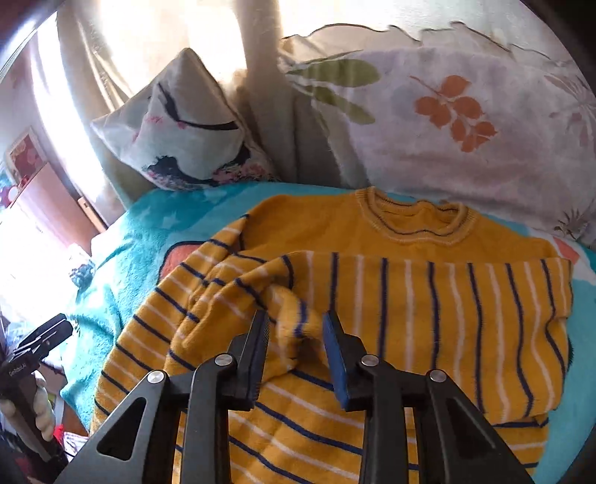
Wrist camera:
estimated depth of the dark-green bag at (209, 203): not in this picture
